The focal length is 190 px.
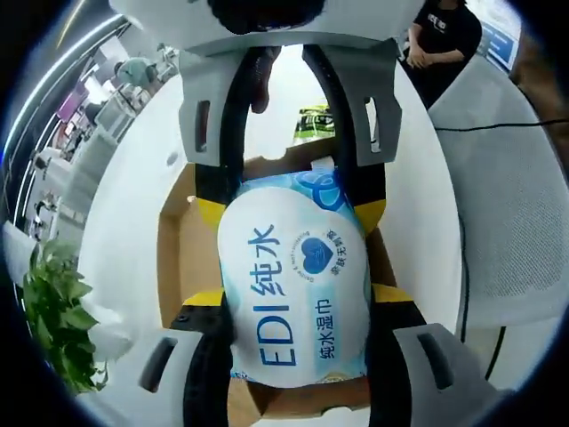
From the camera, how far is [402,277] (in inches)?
8.16

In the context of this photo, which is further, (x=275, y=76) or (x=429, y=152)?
(x=275, y=76)

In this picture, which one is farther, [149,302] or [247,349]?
[149,302]

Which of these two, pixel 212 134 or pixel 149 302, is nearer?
pixel 212 134

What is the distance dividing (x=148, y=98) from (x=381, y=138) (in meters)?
3.95

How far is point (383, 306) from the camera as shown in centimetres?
7.5

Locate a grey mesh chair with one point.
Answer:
[516,205]

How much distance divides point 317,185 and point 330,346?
8.7 cm

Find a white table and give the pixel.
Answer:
[124, 196]

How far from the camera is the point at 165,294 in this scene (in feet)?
0.72

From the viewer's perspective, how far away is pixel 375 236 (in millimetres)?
160

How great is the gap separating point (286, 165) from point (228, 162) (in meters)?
0.14

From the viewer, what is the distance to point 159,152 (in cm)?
42.6

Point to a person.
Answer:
[440, 36]

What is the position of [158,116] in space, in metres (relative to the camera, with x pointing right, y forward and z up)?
(-0.530, 0.545, 0.353)

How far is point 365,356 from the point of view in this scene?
0.222ft

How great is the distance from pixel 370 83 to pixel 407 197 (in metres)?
0.24

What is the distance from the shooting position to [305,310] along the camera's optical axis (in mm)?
77

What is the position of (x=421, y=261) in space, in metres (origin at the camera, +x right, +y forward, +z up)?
(0.179, 0.208, -0.077)

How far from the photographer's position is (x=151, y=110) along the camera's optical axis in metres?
0.61

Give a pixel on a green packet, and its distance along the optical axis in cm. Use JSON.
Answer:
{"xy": [316, 120], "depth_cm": 33.7}

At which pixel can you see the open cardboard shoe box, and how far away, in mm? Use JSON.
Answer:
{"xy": [182, 258], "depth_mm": 261}
